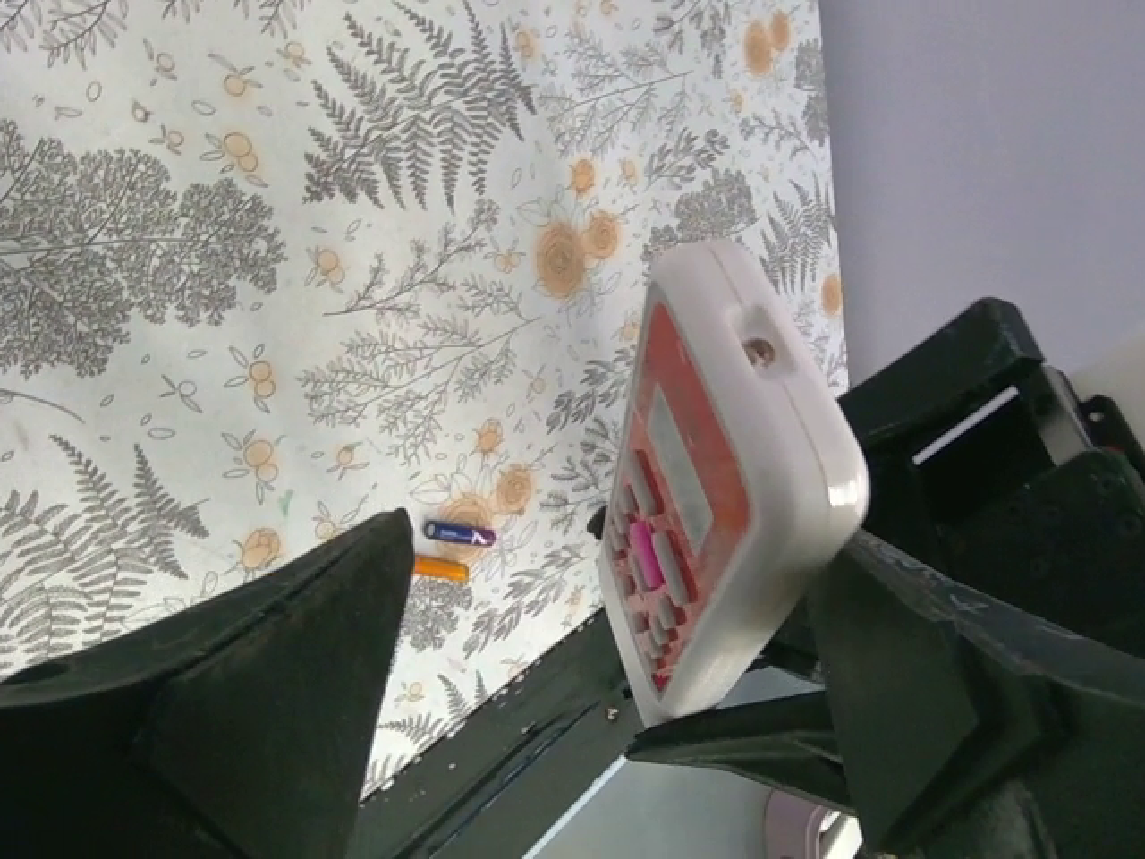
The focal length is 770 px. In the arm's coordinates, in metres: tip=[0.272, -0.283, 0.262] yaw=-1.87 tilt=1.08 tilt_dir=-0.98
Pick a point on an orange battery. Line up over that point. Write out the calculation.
Orange battery: pixel (433, 568)
Going straight down, the gripper lands at: (145, 435)
Gap right in the picture ~ 0.135 m
Gap up in the picture ~ -0.084 m
Picture right, in the arm's axes = (cos(yaw), sin(yaw)) = (cos(-1.87), sin(-1.87)) = (-0.295, -0.956)
Picture up, in the arm's axes = (-sin(yaw), cos(yaw)) = (0.956, -0.295)
Move = gap right * picture right + gap up * picture up = 0.135 * (-0.295, -0.956) + (-0.084) * (0.956, -0.295) = (-0.120, -0.104) m
Goal = tip + move = (0.272, -0.283) + (-0.120, -0.104) = (0.152, -0.387) m
Length of the move = sqrt((-0.120)**2 + (-0.104)**2) = 0.159 m
Lined up to begin with (within 0.02 m)? 0.159 >= 0.02, so no
